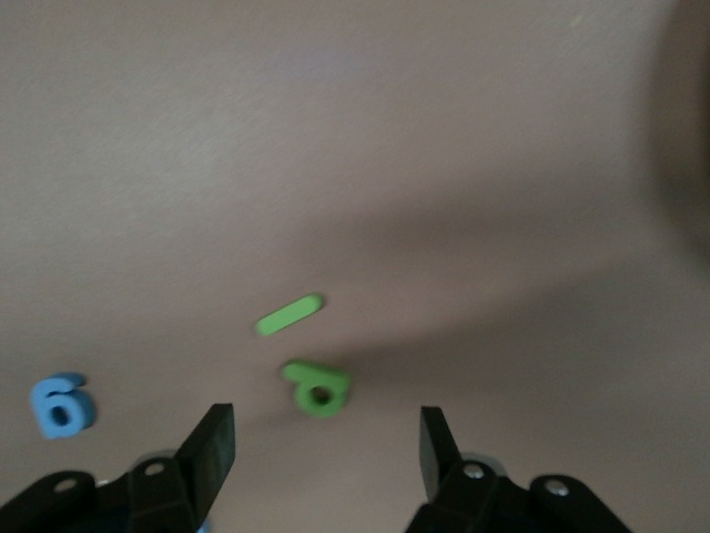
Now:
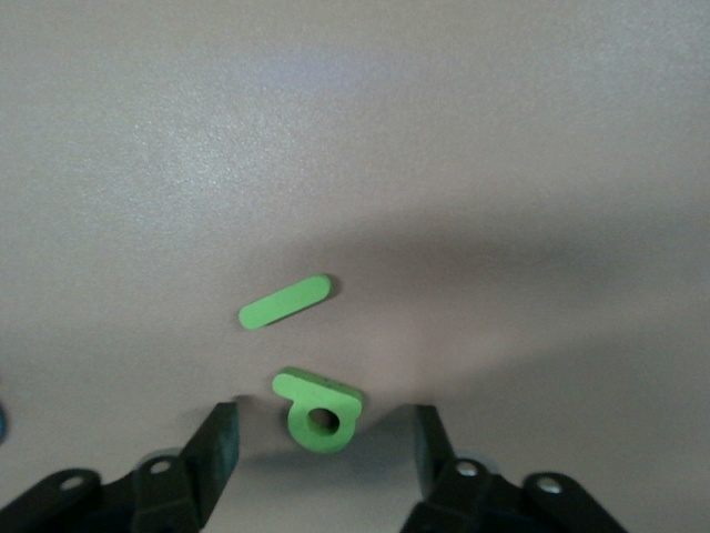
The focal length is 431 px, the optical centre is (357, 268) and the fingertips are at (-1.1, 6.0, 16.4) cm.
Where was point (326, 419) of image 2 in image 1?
[324, 393]
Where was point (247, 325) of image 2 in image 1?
[261, 333]
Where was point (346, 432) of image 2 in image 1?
[340, 401]
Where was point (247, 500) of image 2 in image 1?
[264, 460]
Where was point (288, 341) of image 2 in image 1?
[292, 341]
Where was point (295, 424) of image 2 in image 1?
[301, 398]
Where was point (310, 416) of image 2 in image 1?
[312, 392]
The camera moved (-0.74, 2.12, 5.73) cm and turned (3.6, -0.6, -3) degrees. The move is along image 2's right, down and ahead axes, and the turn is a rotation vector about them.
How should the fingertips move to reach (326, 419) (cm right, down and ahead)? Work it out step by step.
Match in image 1: (324, 393)
Lens distortion: small
Without the rotation = (324, 393) rotated by (-3.6, 0.6, 3) degrees = (321, 421)
Shift in x = 321 - 326 = -5 px, too small to triangulate
Depth ~ 15.6 cm
Right of the camera = (x - centre x) * depth / focal length = (326 - 357) * 15.6 / 431 = -1.1 cm
Down from the camera = (y - centre y) * depth / focal length = (419 - 268) * 15.6 / 431 = 5.5 cm
Offset = (right, down, depth) - fingertips = (-1.1, 5.5, 15.6) - (-1.1, 6.0, 16.4) = (0.0, -0.5, -0.8) cm
Between the fingers? yes
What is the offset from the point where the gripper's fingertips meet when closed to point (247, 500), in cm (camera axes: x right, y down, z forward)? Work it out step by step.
Match in image 1: (264, 460)
Lens distortion: small, but the point shifts too little to triangulate reliably
Depth ~ 16.3 cm
Right of the camera = (x - centre x) * depth / focal length = (247 - 357) * 16.3 / 431 = -4.2 cm
Down from the camera = (y - centre y) * depth / focal length = (500 - 268) * 16.3 / 431 = 8.8 cm
Offset = (right, down, depth) - fingertips = (-4.2, 8.8, 16.3) - (-1.1, 6.0, 16.4) = (-3.1, 2.8, -0.1) cm
Between the fingers? no
